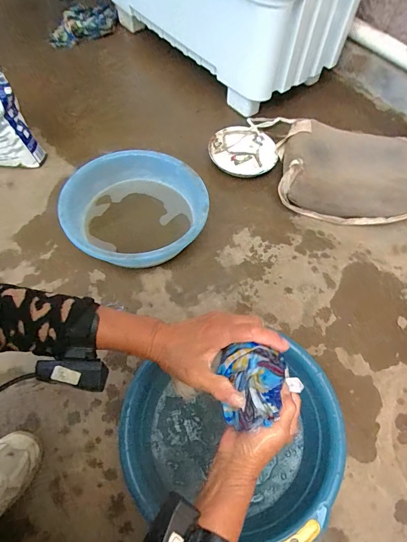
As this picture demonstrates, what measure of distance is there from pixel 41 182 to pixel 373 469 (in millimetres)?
1024

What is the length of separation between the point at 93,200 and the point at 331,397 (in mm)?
688

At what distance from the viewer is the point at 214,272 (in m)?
0.770

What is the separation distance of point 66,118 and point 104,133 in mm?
128

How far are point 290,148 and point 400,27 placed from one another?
703 millimetres

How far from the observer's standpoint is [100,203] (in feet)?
2.754

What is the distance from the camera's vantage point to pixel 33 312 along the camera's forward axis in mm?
341

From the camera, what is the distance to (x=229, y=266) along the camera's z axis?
784mm

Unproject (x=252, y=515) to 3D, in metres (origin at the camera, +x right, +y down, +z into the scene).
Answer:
(0.078, 0.391, 0.498)

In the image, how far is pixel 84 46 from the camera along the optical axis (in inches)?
54.20

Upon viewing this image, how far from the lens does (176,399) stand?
58.9 cm

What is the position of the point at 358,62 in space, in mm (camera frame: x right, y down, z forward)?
(543, -723, 1198)

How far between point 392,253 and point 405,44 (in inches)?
29.31

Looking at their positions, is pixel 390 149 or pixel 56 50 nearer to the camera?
pixel 390 149

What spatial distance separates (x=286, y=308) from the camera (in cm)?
72.7

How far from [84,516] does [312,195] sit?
2.682ft

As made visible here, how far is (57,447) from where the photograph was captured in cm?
58.1

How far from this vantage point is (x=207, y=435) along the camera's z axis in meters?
0.558

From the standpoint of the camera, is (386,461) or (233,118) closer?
(386,461)

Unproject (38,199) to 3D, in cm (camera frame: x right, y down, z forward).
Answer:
(-42.0, -18.0, 89.0)

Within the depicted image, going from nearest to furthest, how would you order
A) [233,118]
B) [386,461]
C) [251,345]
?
[251,345]
[386,461]
[233,118]

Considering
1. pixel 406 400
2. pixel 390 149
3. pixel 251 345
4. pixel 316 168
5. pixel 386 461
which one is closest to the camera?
pixel 251 345

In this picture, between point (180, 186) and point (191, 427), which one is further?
point (180, 186)
